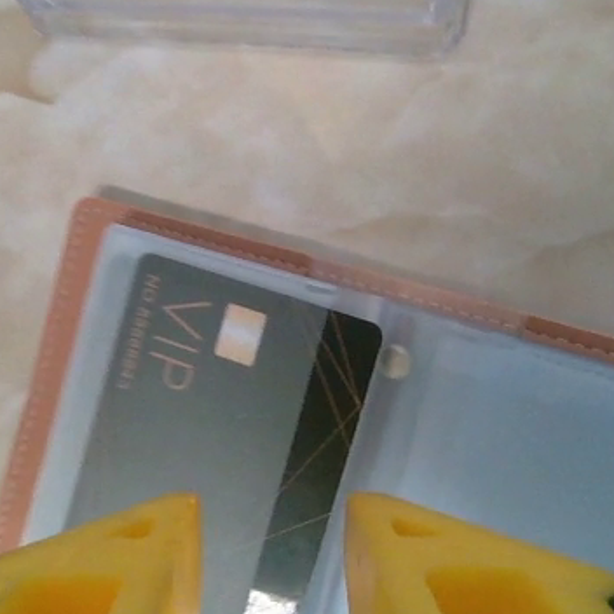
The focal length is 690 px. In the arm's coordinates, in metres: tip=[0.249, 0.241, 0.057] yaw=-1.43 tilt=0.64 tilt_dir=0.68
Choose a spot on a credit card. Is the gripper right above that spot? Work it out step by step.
Credit card: pixel (218, 419)
Spot straight below the gripper: (347, 470)
Error right in the image ~ -0.026 m
Error up in the image ~ 0.009 m
Image right, in the arm's axes = (cos(yaw), sin(yaw)) = (cos(-1.43), sin(-1.43)) = (0.140, -0.990)
Image up, in the arm's axes = (-sin(yaw), cos(yaw)) = (0.990, 0.140)
Move = error right * image right + error up * image up = -0.026 * (0.140, -0.990) + 0.009 * (0.990, 0.140) = (0.005, 0.027) m
New position = tip + move = (0.249, 0.241) + (0.005, 0.027) = (0.254, 0.268) m
Length of the move = sqrt(0.005**2 + 0.027**2) = 0.027 m
Lined up (within 0.02 m)? 0.027 >= 0.02, so no
